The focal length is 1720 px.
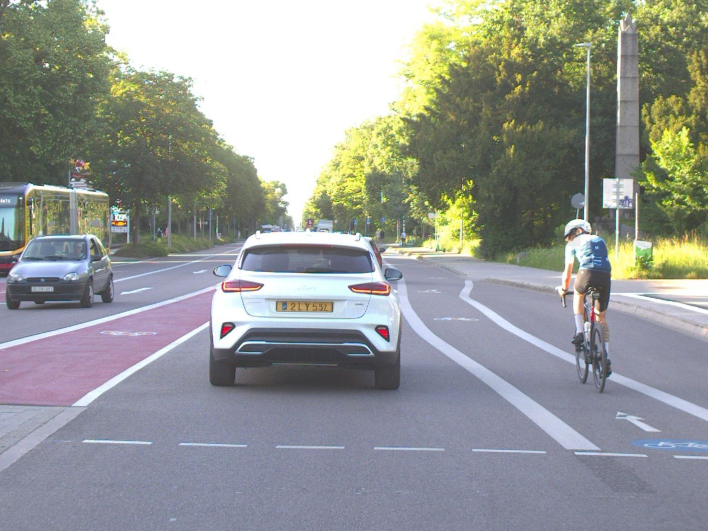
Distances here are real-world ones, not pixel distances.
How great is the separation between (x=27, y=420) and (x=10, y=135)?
224 feet

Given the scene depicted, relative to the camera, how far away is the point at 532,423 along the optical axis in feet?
45.4

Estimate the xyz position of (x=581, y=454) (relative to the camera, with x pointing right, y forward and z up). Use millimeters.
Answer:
(1588, 12025, -1314)

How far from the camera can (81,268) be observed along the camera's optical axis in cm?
3336

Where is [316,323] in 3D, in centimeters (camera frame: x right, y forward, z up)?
(-33, 1508, -51)

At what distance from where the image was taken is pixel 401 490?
1013cm

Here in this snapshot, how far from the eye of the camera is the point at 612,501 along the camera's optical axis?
10.0 meters

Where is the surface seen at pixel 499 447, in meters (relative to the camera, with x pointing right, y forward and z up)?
(1.03, 12.21, -1.28)

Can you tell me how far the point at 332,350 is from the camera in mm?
15071

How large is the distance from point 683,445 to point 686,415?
235 centimetres

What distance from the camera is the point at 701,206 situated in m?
79.4

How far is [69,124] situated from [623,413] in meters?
64.7

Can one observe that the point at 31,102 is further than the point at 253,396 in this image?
Yes

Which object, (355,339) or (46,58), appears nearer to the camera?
(355,339)

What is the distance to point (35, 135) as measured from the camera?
79.7 metres

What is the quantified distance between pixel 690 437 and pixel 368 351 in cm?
314

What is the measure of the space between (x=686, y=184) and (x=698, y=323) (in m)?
52.3

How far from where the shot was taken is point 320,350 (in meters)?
15.0

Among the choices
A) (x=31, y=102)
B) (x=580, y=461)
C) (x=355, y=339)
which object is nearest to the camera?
(x=580, y=461)

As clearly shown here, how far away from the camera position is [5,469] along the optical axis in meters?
10.9

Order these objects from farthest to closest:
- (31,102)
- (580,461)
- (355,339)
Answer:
(31,102), (355,339), (580,461)

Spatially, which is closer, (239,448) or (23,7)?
(239,448)

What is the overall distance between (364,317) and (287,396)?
1.06 metres
